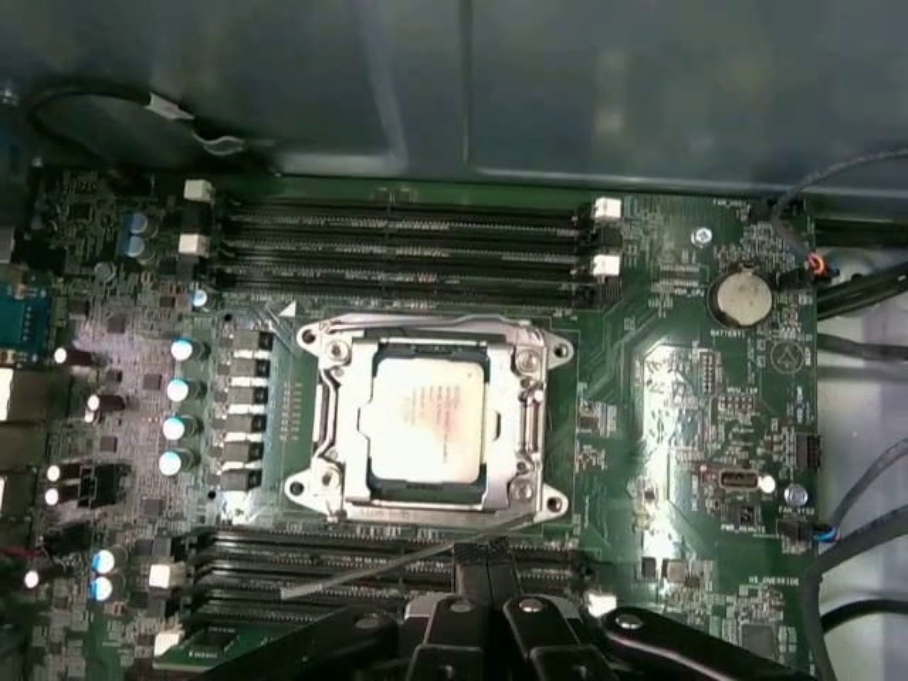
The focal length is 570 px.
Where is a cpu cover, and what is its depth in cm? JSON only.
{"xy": [329, 410], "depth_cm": 20.4}
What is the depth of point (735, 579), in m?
0.201
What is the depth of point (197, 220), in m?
0.199
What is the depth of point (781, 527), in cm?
20.1
